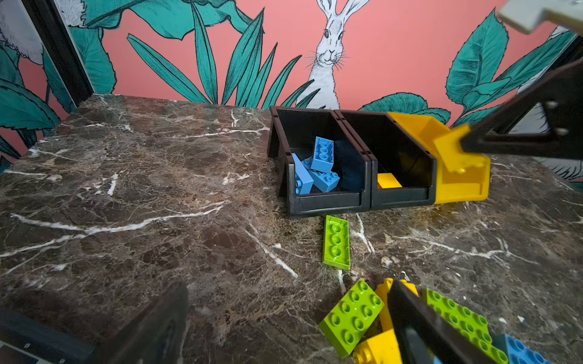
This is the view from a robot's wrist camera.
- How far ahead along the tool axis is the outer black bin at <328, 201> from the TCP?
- 16.8 cm
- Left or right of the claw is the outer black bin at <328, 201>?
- Right
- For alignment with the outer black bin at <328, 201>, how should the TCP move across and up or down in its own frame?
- Right 6.0 cm, down 6.4 cm
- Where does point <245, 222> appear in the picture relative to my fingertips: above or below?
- Above
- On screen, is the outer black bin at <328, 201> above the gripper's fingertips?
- Yes
